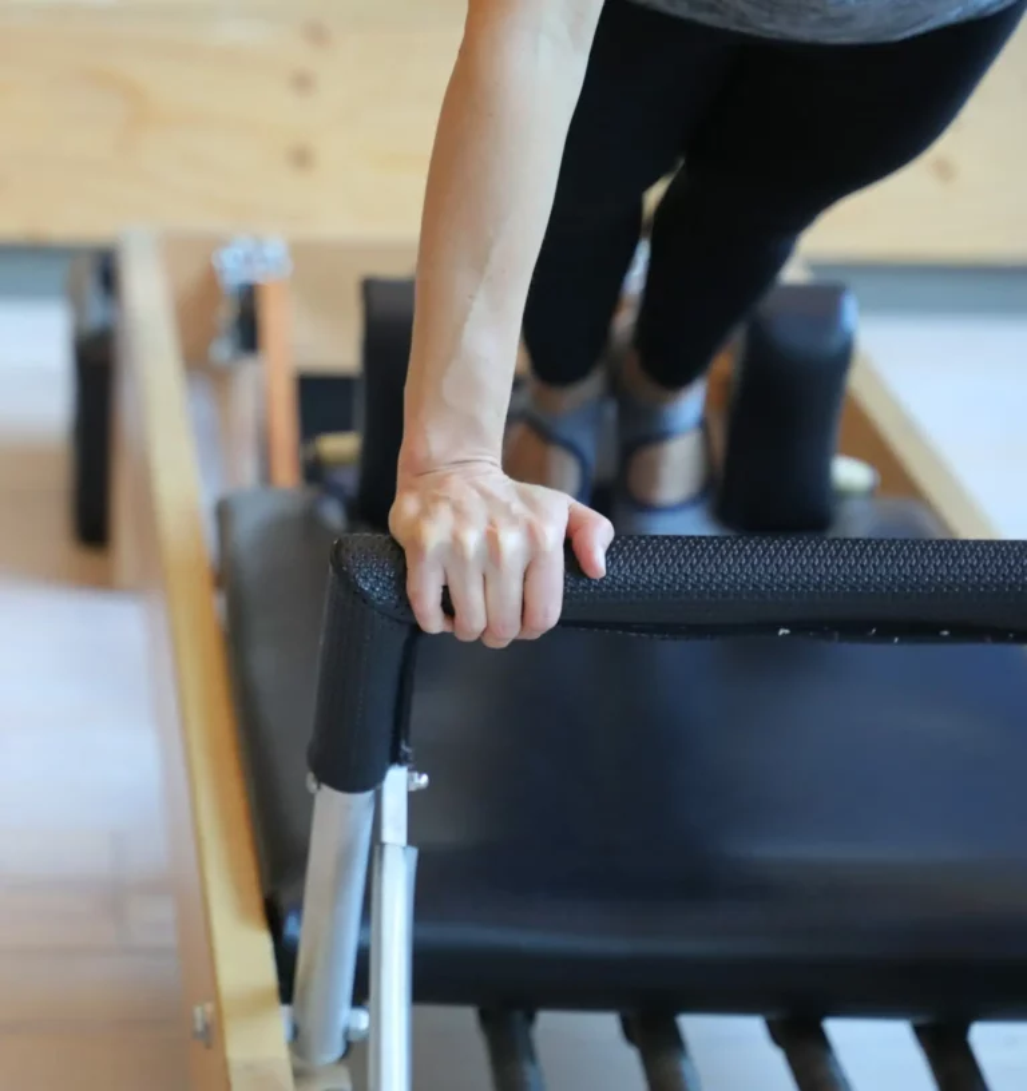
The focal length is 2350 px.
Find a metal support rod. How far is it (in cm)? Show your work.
Location: (330, 925)
Opposite edges: (314, 1064), (344, 794)
Apparent size = sqrt((344 - 314)^2 + (1064 - 794)^2) = 272 px
Real size: about 18.0 cm
Distance = focal length * real size / apparent size = 2350 * 18.0 / 272 = 155.5 cm
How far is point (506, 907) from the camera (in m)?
1.659
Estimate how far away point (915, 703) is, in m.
1.921
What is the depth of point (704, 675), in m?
1.933
